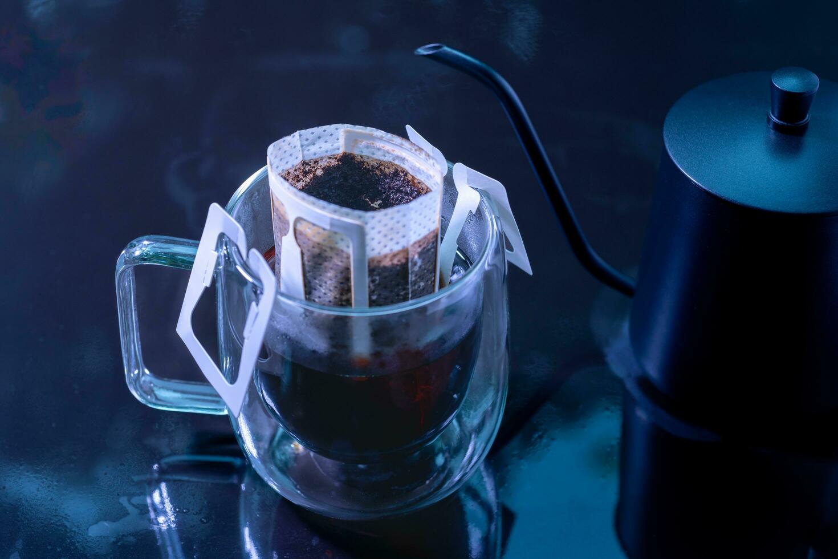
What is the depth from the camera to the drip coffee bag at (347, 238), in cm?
77.4
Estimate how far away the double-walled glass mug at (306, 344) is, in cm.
80.7
